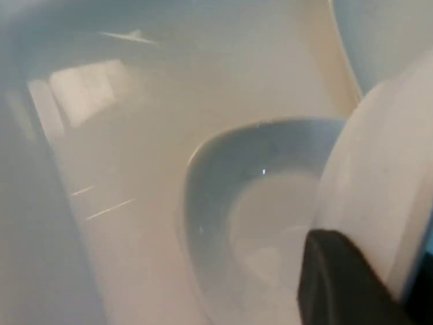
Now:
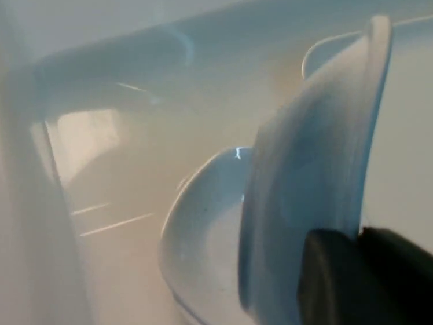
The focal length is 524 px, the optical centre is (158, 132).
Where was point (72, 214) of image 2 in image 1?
[72, 195]
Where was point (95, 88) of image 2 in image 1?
[85, 42]
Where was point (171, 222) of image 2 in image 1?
[183, 200]
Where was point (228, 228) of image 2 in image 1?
[252, 200]
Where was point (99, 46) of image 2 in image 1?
out of view
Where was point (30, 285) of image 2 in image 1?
[31, 279]
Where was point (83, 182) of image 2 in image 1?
[81, 154]
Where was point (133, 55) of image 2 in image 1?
out of view
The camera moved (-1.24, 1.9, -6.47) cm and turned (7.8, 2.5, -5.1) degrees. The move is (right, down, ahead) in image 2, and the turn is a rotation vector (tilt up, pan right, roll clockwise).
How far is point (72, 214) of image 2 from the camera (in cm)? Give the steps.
Same point in image 1: (72, 195)
Lens distortion: small
With the camera's turn undone = (72, 195) rotated by (-7.8, -2.5, 5.1) degrees = (37, 260)
Parallax in y = 260 - 214 = 46 px
Pixels from centre = 260 - 132 = 128 px
Depth = (focal length · move down - pixels from centre · move ahead) / parallax = (524 · 1.9 - 128 · (-6.47)) / 46 = (995.6 - (-828.16)) / 46 = 1823.76 / 46 = 39.6 cm
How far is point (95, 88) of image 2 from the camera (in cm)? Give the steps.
Same point in image 1: (85, 42)
Lens distortion: small
With the camera's turn undone = (85, 42) rotated by (-7.8, -2.5, 5.1) degrees = (68, 107)
Parallax in x = 68 - 95 = -27 px
Pixels from centre = 68 - 158 = -90 px
Depth = (focal length · move right - pixels from centre · move ahead) / parallax = (524 · (-1.24) - (-90) · (-6.47)) / (-27) = (-649.76 - 582.3) / (-27) = -1232.06 / (-27) = 45.6 cm
